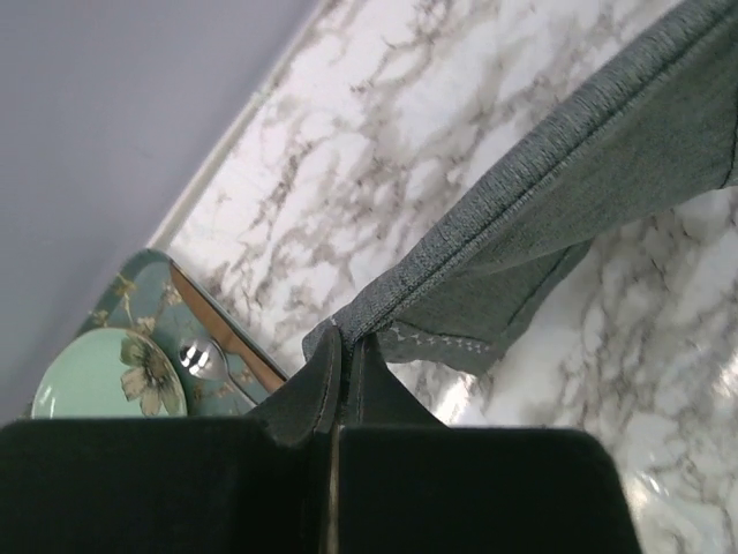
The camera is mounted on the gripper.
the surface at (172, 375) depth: 420 mm
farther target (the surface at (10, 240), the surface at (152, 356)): The surface at (152, 356)
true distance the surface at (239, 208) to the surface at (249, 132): 80 mm
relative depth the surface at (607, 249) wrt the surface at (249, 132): -118 mm
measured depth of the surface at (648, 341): 325 mm
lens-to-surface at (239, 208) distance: 451 mm
